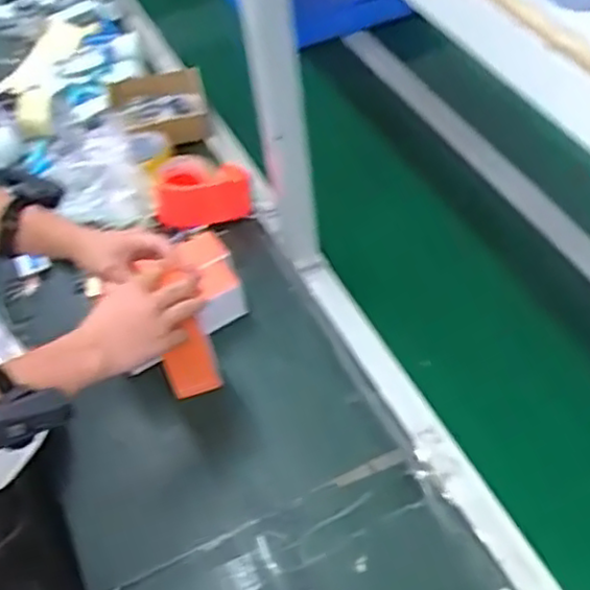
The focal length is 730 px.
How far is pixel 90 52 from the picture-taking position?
147.0cm

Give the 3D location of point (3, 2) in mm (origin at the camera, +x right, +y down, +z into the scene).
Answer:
(-665, -665, 1729)

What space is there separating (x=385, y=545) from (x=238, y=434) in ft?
0.84

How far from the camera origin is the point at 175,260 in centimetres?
84.1

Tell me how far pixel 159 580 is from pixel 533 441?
534 mm

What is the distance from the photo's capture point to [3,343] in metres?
0.86

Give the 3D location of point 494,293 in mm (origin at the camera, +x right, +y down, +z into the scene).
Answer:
(282, -1, 1022)

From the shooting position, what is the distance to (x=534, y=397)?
1.00 meters

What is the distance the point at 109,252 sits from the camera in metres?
0.86

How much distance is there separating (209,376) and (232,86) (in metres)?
0.85

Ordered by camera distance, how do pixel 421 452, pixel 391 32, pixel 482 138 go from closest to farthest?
pixel 421 452
pixel 391 32
pixel 482 138

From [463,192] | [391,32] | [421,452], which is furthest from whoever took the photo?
[391,32]

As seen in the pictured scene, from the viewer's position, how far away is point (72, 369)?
72.0cm

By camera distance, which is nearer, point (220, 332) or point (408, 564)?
point (408, 564)

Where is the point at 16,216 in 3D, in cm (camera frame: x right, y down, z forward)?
(-32.8, -9.1, 87.3)

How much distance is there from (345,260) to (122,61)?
0.66 metres

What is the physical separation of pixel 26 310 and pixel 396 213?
55.4cm

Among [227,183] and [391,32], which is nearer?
[227,183]

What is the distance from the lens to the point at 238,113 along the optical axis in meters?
1.66

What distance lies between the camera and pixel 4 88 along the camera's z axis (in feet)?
4.71

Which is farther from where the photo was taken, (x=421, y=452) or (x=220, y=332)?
(x=220, y=332)

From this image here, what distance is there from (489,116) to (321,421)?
102.6 cm

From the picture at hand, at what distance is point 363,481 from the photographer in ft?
2.78
